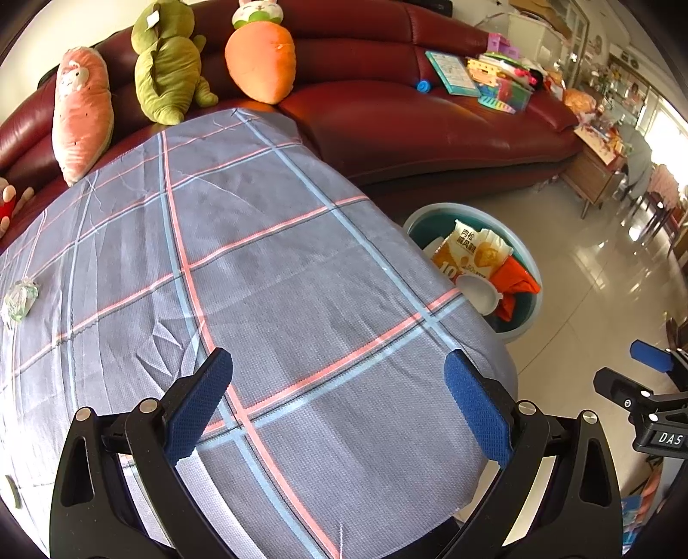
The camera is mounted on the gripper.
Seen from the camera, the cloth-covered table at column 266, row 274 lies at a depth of 9.0 inches.
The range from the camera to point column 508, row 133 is 29.3 inches.
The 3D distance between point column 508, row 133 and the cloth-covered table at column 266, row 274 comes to 41.3 inches.
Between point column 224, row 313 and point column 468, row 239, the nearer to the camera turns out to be point column 224, row 313.
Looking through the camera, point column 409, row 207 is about 31.1 inches away.
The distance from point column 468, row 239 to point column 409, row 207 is 19.3 inches.
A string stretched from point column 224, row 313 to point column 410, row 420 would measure 6.6 inches.
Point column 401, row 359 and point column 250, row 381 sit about 4.5 inches from each other.
